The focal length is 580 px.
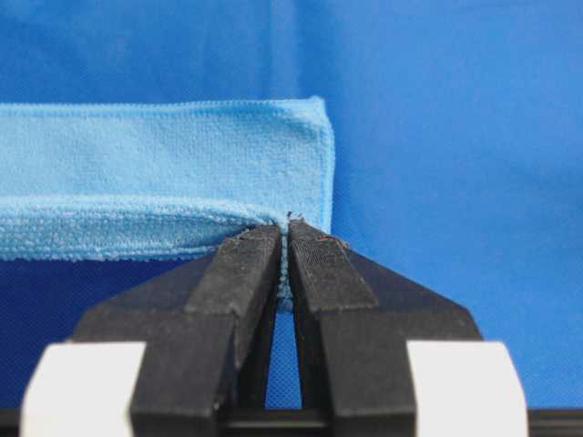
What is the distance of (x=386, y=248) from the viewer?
0.689 ft

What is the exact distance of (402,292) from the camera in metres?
0.101

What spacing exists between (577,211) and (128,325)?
188mm

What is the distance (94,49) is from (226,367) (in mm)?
183

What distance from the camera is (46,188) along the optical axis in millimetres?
199

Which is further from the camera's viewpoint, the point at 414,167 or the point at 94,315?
the point at 414,167

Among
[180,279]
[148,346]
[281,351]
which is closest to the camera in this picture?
[148,346]

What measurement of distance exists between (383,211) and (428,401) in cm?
14.6

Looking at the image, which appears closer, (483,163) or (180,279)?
(180,279)

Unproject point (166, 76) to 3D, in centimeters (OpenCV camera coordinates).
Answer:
(-4.5, -5.4, 22.7)

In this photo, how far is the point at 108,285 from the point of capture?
0.195 meters

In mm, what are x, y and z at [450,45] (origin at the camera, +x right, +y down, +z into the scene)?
(70, -70, 239)

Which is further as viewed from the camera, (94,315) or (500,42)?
(500,42)

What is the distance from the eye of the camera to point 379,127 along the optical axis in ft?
0.737

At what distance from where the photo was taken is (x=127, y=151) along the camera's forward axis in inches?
7.98

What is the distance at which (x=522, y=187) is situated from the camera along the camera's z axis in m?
0.220

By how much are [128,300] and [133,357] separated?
0.068 feet

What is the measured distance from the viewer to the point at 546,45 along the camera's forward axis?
0.241 metres

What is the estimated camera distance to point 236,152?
0.654ft

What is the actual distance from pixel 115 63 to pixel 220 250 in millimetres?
129

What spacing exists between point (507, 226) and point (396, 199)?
0.139ft

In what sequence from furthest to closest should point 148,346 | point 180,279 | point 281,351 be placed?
1. point 281,351
2. point 180,279
3. point 148,346

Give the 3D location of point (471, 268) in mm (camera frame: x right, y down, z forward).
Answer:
(69, 19, 210)
